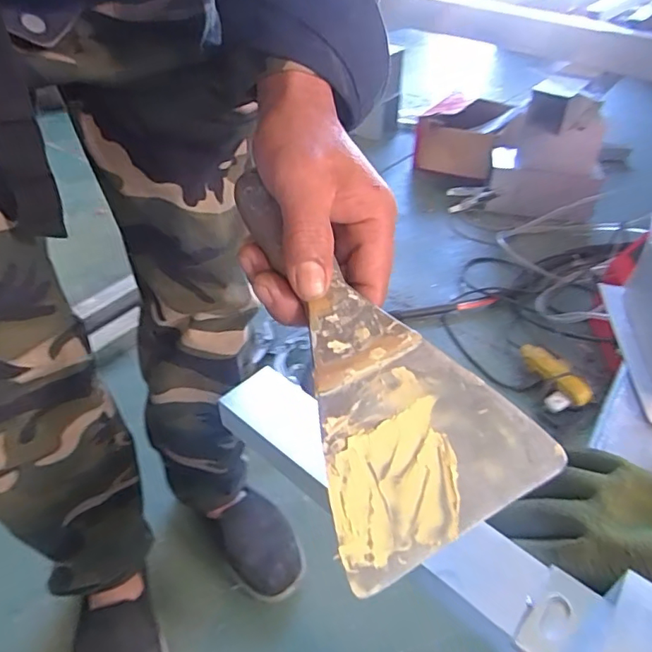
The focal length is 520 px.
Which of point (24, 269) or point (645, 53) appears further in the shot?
point (645, 53)

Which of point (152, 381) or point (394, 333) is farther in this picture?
point (152, 381)

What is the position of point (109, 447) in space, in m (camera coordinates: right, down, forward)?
(-0.256, 0.147, 0.659)

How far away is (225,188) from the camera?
1.699 feet

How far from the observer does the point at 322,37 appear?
0.949 ft

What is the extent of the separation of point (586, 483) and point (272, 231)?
0.262 m

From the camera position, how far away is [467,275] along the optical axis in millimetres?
1338

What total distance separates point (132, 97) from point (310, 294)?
327 mm

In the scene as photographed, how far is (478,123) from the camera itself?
1669 millimetres

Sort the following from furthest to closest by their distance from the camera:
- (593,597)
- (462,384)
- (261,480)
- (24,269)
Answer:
1. (261,480)
2. (24,269)
3. (593,597)
4. (462,384)

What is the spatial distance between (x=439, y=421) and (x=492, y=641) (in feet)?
0.480

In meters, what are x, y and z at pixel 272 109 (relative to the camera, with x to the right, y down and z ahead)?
(-0.026, -0.112, 0.279)

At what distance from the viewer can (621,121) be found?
1.946m

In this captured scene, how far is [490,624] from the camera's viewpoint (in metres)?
0.284

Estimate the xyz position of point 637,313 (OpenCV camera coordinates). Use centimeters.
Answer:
(32.0, -1.3, 50.7)

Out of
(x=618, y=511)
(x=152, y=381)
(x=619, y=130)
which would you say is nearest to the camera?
(x=618, y=511)

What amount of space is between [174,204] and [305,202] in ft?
0.856

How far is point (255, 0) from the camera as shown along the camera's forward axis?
291 millimetres

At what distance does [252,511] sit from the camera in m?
0.772

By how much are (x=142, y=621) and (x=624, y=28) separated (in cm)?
221.5

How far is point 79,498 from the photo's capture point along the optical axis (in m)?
0.616

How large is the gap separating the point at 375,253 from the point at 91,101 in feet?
1.128
